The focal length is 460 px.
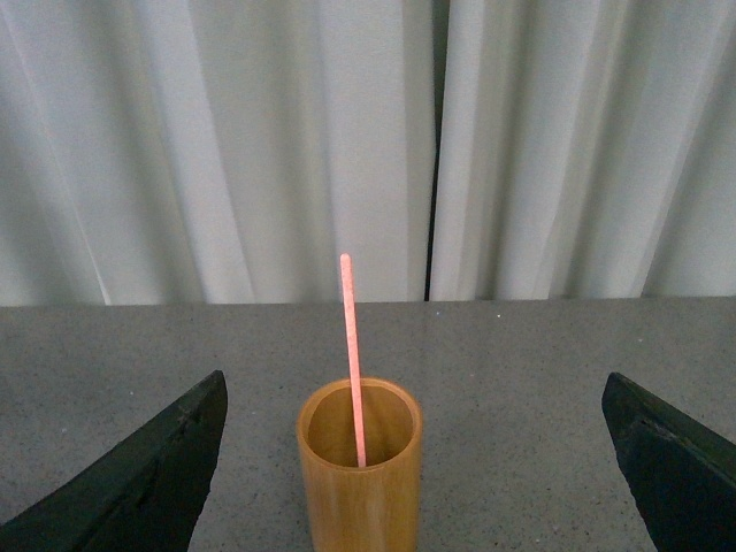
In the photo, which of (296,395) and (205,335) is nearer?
(296,395)

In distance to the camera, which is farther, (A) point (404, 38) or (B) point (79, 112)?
(B) point (79, 112)

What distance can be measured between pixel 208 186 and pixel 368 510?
0.438 meters

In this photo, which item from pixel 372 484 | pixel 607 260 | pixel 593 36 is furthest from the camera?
pixel 607 260

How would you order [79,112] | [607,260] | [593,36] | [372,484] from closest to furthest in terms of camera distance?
1. [372,484]
2. [593,36]
3. [79,112]
4. [607,260]

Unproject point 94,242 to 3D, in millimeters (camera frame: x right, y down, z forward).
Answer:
(-363, -53, 603)

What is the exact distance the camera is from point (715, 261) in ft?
2.077

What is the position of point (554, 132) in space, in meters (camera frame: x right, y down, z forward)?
(0.217, -0.174, 0.532)

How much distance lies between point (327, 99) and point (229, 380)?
33.6 centimetres

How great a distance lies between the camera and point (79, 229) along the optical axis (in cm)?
59.8

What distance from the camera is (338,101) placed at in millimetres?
517

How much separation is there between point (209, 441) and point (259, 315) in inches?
21.67

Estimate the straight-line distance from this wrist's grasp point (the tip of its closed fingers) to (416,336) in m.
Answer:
0.486

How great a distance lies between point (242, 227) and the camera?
59.3 centimetres

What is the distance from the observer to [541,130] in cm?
53.9

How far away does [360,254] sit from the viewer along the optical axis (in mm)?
618

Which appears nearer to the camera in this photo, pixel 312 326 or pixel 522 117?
pixel 522 117

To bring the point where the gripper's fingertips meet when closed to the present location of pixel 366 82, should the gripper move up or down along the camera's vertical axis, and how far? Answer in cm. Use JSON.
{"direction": "up", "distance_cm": 24.3}

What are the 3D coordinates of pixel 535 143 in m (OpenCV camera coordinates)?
(0.201, -0.167, 0.550)

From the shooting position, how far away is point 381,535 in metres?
0.286

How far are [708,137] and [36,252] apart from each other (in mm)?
913

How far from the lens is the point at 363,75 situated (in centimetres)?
49.9

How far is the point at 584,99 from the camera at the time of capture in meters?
0.508

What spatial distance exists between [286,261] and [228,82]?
0.778ft

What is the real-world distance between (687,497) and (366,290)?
0.574 meters

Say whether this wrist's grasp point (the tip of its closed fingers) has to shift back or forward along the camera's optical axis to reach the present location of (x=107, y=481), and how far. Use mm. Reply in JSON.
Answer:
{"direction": "back", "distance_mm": 33}

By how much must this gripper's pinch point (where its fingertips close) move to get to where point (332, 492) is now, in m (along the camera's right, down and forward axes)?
(-0.029, 0.102, 0.169)
